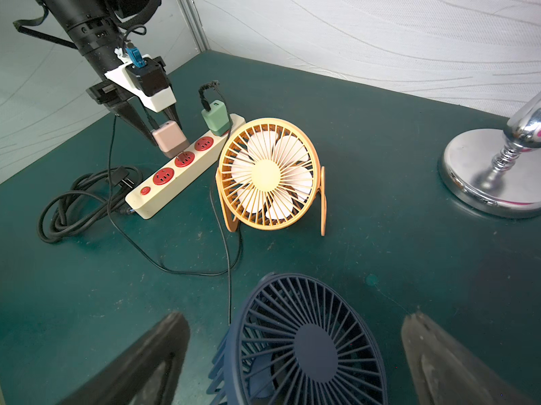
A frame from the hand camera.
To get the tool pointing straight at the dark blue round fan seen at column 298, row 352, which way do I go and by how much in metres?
0.006 right, 0.081 down
